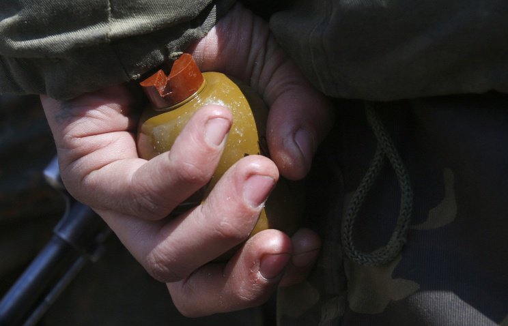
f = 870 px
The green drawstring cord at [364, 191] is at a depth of 34 centimeters.
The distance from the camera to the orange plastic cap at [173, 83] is 35 centimeters.
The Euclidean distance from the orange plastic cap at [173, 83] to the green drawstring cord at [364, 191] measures 9 centimeters.
